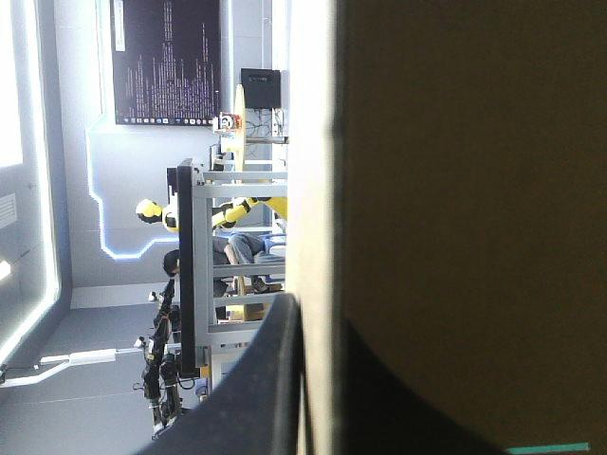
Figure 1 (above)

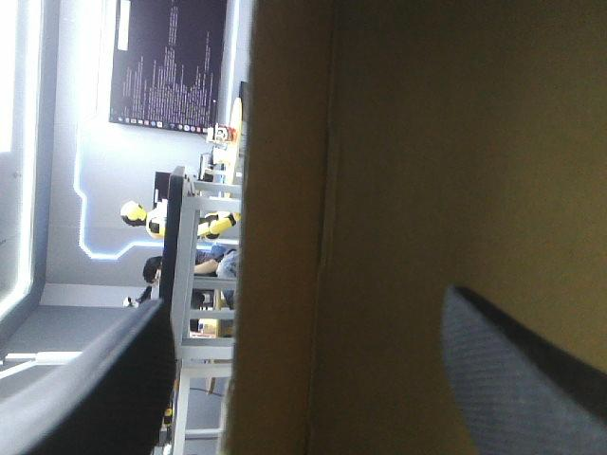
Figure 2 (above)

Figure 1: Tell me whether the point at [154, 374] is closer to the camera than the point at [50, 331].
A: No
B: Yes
B
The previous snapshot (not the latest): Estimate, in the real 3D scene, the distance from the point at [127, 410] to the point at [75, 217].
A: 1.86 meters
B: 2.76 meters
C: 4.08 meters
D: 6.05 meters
B
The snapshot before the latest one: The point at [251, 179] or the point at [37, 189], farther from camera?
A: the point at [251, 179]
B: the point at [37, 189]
B
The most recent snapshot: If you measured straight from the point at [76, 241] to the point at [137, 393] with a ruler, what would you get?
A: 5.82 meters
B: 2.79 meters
A
